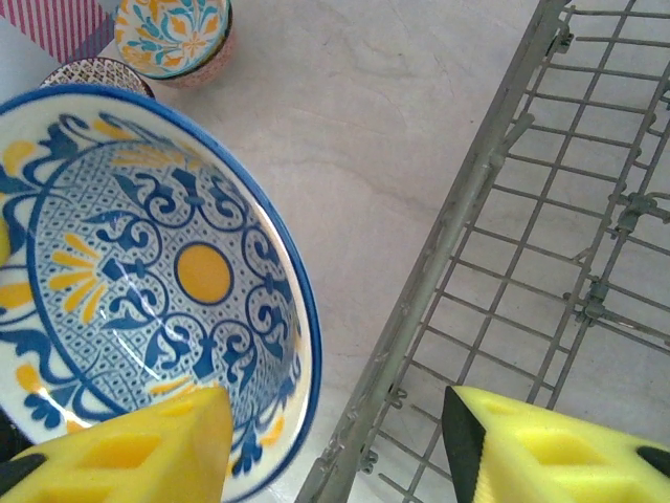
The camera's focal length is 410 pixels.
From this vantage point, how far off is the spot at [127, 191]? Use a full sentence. In this image, the depth of the spot at [127, 191] is roughly 13.3 centimeters.
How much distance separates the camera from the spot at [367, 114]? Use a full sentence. The image puts the spot at [367, 114] at a depth of 40.5 centimeters.
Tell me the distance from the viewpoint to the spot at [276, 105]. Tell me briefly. The spot at [276, 105] is at a depth of 42.7 centimeters.
